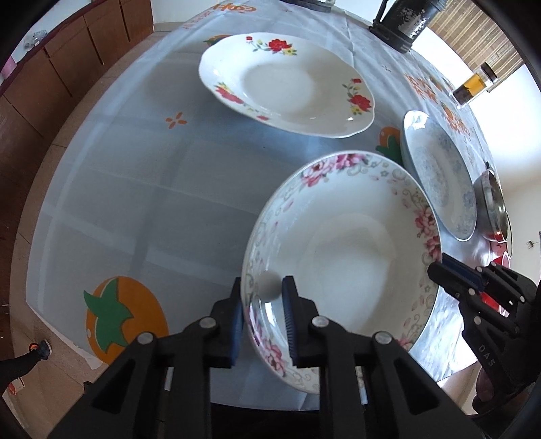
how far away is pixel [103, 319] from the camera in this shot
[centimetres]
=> 11.3 cm
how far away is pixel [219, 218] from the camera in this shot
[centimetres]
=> 14.4 cm
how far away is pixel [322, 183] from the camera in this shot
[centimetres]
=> 13.2 cm
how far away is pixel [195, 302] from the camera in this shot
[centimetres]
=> 13.1 cm
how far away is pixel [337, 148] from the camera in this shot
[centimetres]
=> 17.7 cm
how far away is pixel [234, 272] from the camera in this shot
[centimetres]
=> 14.0 cm
